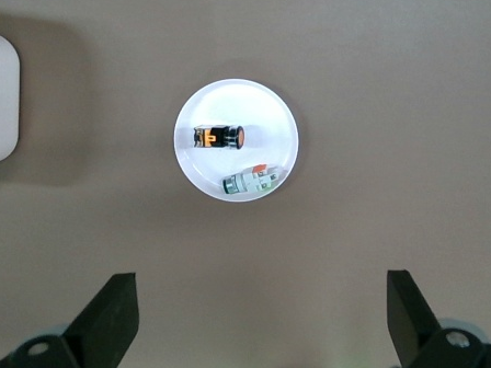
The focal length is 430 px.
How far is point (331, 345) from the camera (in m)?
0.682
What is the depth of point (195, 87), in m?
0.633
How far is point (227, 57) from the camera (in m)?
0.625
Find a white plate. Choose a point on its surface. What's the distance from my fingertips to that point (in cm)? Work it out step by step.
Where the fingertips would meet: pixel (261, 279), depth ≈ 16.4 cm
White plate: pixel (229, 102), depth ≈ 63.0 cm
Forward = object depth − fingertip depth = 63.0 − 16.4 = 46.6 cm
Right of the fingertips ≈ -7.8 cm
Down from the fingertips ≈ -9.4 cm
Total distance = √(forward² + right² + down²) = √(46.6² + (-7.8)² + (-9.4)²) = 48.2 cm
